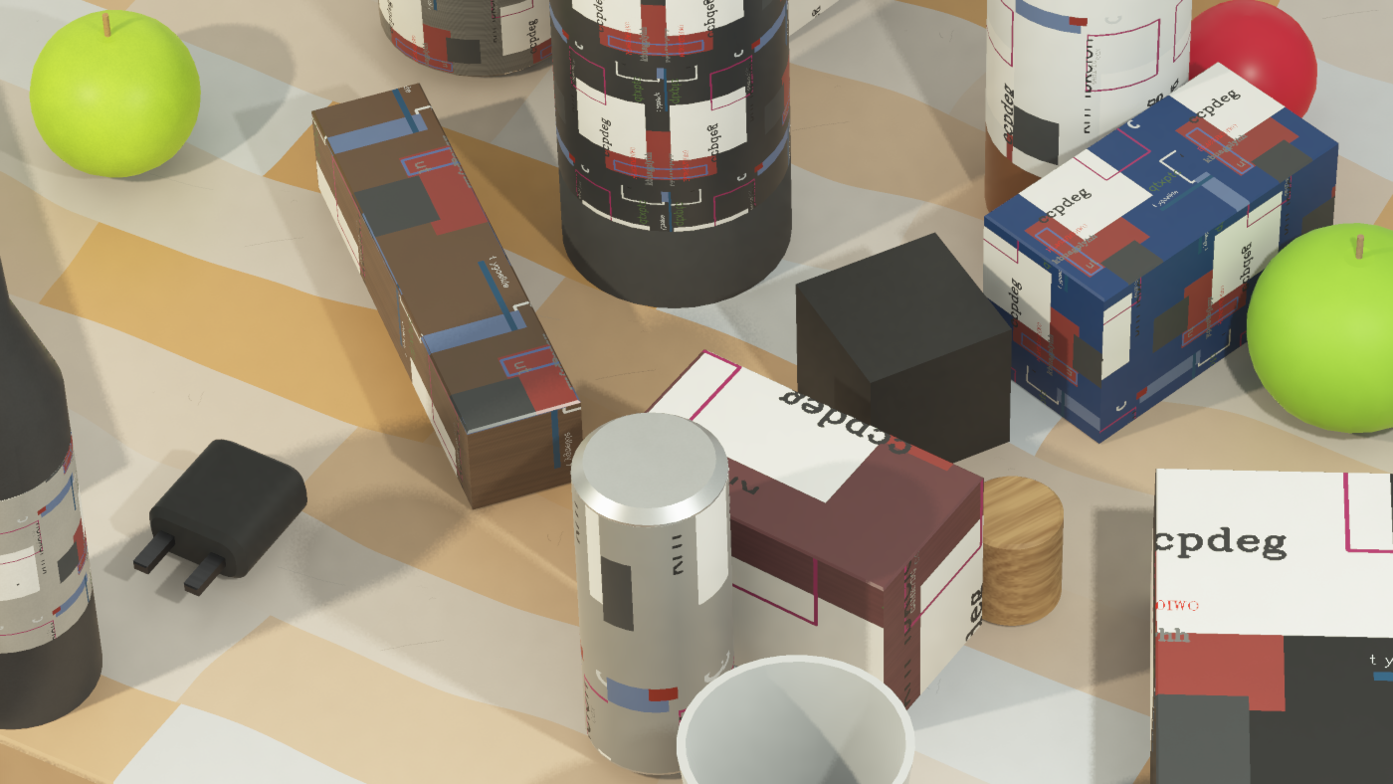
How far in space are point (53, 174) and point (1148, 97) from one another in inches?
16.89

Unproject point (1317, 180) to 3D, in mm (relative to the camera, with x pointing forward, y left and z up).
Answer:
(2181, -229, 78)

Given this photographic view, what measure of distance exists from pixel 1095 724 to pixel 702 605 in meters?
0.16

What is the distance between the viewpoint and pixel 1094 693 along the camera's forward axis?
2.09 metres

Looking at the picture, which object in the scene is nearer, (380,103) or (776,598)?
(776,598)

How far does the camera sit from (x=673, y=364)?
7.246ft

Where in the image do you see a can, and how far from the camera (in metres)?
(650, 581), 1.990 metres

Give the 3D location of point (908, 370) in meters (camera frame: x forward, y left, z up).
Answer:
(2.123, -0.076, 0.008)

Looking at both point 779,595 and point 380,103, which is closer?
point 779,595

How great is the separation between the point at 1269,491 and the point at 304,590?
0.35 metres

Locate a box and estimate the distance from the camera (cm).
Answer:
(448, 295), 217.8 cm

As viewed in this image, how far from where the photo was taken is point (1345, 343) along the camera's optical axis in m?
2.12

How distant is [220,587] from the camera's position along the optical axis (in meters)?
2.13

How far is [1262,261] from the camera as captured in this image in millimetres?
2184

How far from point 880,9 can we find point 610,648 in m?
0.42

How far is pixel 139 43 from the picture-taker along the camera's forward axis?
225.5 cm

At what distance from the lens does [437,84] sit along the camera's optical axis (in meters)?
2.32

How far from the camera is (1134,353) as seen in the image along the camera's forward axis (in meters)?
2.16

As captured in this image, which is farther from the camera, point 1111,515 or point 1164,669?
point 1111,515
